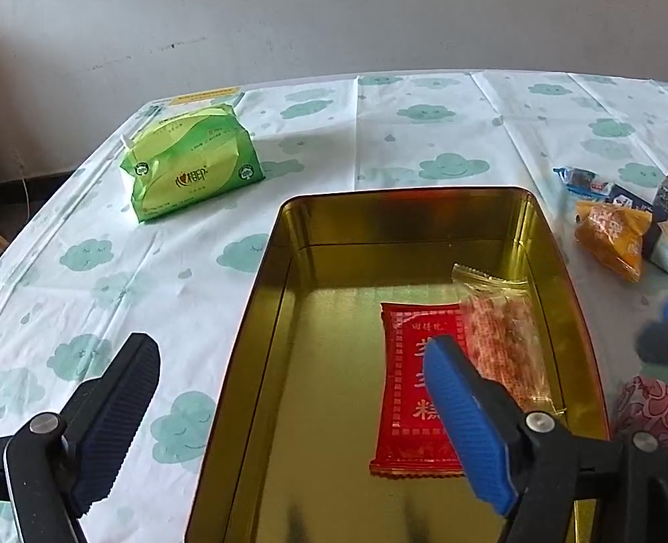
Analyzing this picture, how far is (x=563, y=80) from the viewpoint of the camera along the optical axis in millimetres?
492

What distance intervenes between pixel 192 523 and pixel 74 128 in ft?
5.909

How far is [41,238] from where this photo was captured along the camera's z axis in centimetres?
38.4

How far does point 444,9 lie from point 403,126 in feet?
2.755

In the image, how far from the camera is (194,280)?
1.021 ft

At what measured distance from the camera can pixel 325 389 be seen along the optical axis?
234 mm

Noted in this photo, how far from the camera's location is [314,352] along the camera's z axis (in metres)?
0.253

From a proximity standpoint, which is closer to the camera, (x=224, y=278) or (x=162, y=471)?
(x=162, y=471)

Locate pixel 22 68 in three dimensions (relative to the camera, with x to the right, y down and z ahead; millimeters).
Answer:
(-1319, -846, 1215)

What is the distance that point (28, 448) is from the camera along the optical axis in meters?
0.059

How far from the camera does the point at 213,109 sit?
37.8 centimetres

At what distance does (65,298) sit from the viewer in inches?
12.35

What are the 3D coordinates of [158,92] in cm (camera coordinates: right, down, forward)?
(-62.7, -64.0, 128.3)

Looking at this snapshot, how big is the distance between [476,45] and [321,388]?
3.864ft

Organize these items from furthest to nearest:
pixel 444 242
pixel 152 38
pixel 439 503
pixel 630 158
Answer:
1. pixel 152 38
2. pixel 630 158
3. pixel 444 242
4. pixel 439 503

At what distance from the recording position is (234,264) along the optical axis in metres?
0.318

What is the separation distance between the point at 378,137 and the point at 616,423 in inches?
13.98

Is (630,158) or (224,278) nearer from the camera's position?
(224,278)

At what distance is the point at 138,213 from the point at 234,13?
3.357ft

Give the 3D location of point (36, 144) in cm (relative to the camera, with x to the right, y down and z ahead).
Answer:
(-140.0, -57.8, 150.1)

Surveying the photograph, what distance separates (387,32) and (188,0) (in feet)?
2.113

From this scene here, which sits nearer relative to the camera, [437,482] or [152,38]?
[437,482]

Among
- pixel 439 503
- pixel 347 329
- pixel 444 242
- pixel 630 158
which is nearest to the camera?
pixel 439 503
